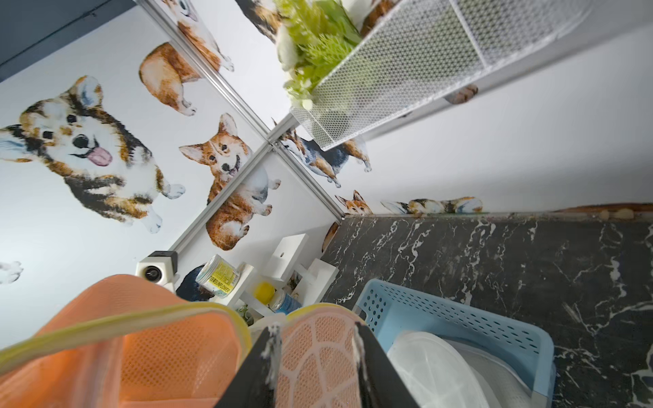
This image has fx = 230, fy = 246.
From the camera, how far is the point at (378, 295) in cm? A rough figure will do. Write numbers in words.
Fifty-one centimetres.
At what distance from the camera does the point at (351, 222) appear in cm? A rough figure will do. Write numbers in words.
Ninety centimetres.
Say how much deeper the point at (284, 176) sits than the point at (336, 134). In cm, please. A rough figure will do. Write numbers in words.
Forty-six centimetres.
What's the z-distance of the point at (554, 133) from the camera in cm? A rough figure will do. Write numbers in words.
Thirty-six centimetres.
